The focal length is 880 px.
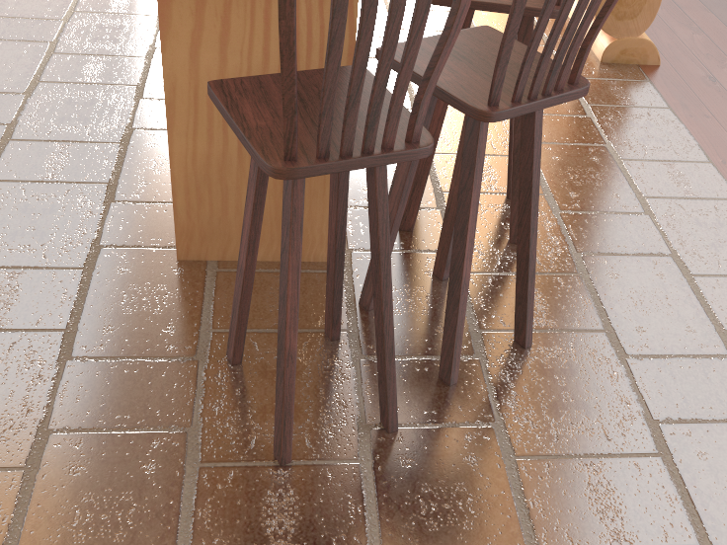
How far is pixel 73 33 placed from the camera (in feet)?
14.1

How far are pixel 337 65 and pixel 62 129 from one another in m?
2.23

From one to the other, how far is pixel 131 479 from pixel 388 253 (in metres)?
0.84

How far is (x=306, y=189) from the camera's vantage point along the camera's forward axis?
2767 millimetres

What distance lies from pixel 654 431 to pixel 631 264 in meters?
0.82

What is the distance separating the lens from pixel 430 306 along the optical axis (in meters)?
2.79

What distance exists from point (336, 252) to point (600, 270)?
1.11m

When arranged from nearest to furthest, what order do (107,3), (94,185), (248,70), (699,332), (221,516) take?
(221,516) < (248,70) < (699,332) < (94,185) < (107,3)

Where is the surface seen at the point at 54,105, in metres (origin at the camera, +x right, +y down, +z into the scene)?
(-1.27, -0.69, 3.69)

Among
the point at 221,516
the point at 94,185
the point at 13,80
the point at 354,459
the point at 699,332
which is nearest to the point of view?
the point at 221,516

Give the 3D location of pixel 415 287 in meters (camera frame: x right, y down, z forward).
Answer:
(0.17, 0.05, 2.86)

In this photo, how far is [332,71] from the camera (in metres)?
1.62

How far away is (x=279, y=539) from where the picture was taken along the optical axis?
2.05m

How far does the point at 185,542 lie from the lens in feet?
6.65

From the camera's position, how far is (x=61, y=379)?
7.95 feet

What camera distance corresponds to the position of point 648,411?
8.09 feet

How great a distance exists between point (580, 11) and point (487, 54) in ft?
1.19

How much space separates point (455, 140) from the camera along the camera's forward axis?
12.2 feet

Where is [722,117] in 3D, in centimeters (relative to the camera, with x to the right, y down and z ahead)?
(170, -73, 409)

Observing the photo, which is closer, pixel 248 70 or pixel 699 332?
pixel 248 70

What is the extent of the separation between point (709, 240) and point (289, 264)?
193 cm

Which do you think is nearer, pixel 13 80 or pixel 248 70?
pixel 248 70

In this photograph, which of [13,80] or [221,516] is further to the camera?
[13,80]
